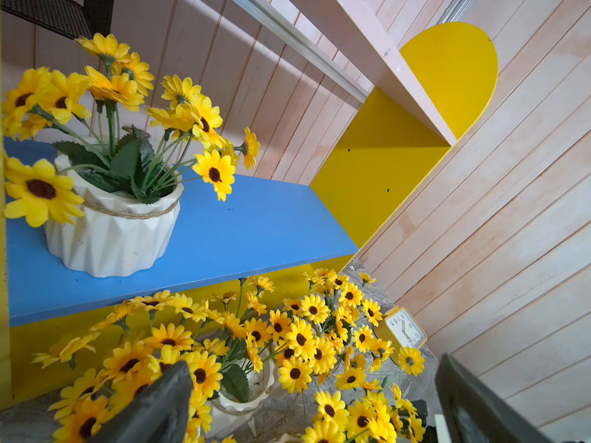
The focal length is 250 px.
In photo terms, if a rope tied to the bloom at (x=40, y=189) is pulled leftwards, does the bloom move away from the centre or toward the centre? away from the centre
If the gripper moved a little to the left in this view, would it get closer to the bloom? yes
